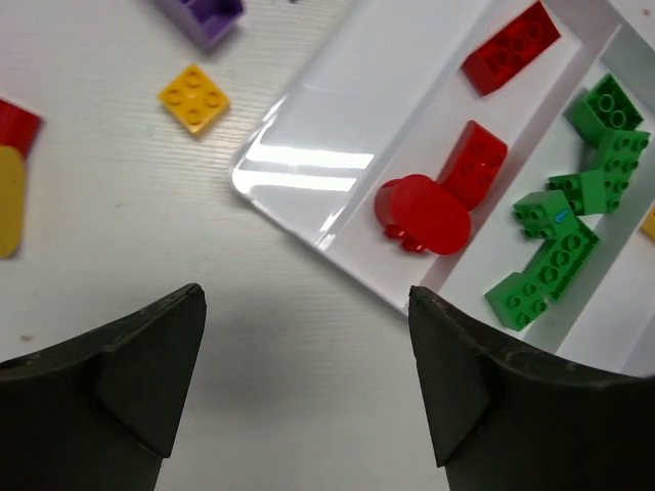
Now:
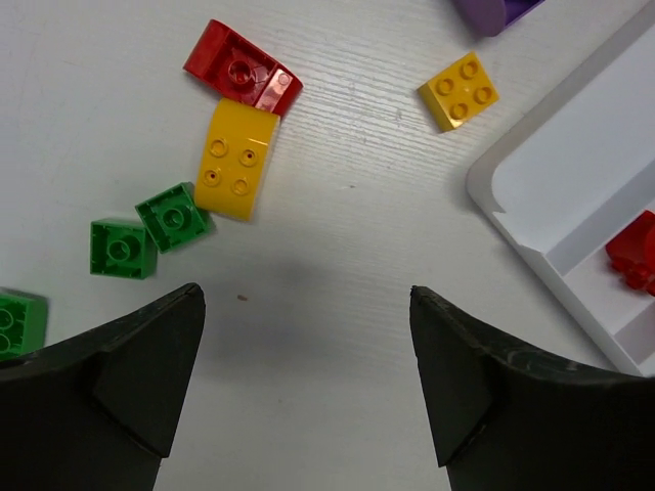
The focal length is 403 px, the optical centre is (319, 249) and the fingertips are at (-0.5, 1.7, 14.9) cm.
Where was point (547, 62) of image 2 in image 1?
[277, 65]
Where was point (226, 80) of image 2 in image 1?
out of view
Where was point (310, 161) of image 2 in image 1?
[71, 188]
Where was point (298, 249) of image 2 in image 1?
[77, 276]
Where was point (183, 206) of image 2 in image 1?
out of view
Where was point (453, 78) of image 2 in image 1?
[180, 88]
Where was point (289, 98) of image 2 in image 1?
[28, 132]
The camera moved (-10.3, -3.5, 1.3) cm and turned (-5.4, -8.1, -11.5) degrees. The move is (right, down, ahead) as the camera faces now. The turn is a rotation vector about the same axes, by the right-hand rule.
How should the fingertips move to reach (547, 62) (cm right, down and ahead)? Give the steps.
Match in image 1: (277, 65)
Lens distortion: small
Without the rotation = (277, 65) rotated by (5.4, 8.1, 11.5) degrees = (377, 18)
Shift in x = 377 - 547 = -170 px
Pixels from centre = 377 - 319 = 58 px
Depth = (focal length * move right - pixels from centre * move ahead) / shift = (403 * (-10.3) - 58 * 1.3) / (-170) = (-4150.9 - 75.4) / (-170) = -4226.3 / (-170) = 24.9 cm
Right of the camera ~ 14.2 cm
Down from the camera ~ -11.7 cm
From the fingertips = (right, down, depth) - fingertips = (14.2, -11.7, 24.9) - (-0.5, 1.7, 14.9) = (14.7, -13.4, 10.0) cm
Between the fingers? no
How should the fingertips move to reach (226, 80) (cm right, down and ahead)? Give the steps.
Match in image 1: out of view, so can't triangulate
Estimated depth ~ 22.4 cm
Right of the camera = (x - centre x) * depth / focal length = (226 - 319) * 22.4 / 403 = -5.2 cm
Down from the camera = (y - centre y) * depth / focal length = (80 - 249) * 22.4 / 403 = -9.4 cm
From the fingertips = (right, down, depth) - fingertips = (-5.2, -9.4, 22.4) - (-0.5, 1.7, 14.9) = (-4.7, -11.1, 7.5) cm
Between the fingers? no
